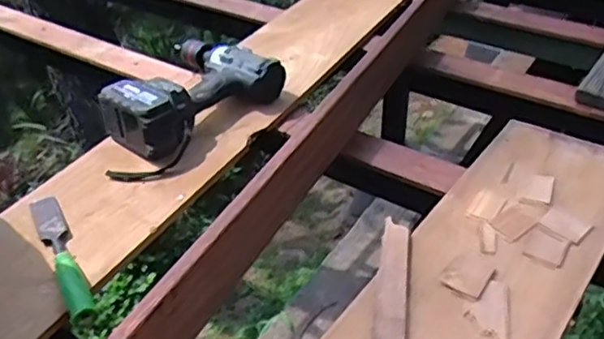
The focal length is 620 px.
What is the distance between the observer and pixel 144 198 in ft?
2.619

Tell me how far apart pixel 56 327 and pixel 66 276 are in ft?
0.179

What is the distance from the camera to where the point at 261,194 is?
0.677 meters

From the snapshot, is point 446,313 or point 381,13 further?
point 381,13

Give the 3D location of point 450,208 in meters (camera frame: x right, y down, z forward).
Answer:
(0.180, 0.047, 0.755)

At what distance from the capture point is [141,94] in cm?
84.7

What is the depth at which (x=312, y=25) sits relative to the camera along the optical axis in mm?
1205

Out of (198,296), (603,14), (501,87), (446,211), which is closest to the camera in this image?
(198,296)

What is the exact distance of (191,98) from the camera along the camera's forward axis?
2.855 feet

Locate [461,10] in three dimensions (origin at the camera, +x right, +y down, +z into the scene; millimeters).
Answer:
(339, -337, 1326)

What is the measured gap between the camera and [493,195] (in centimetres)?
77.7

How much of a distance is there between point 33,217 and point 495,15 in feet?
3.094

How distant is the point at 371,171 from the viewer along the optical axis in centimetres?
86.7

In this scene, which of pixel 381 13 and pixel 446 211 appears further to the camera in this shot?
pixel 381 13

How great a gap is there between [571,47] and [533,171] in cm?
48.8

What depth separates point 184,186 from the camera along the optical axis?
812 millimetres

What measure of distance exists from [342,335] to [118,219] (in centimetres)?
31.7

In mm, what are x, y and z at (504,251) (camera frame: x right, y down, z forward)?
(226, 91, 698)

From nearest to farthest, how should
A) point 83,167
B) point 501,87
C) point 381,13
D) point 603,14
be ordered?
point 83,167 < point 501,87 < point 381,13 < point 603,14

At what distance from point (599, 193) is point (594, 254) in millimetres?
117

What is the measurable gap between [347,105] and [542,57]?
1.972 feet

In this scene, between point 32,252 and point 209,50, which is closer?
point 32,252

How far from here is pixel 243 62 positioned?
3.143ft
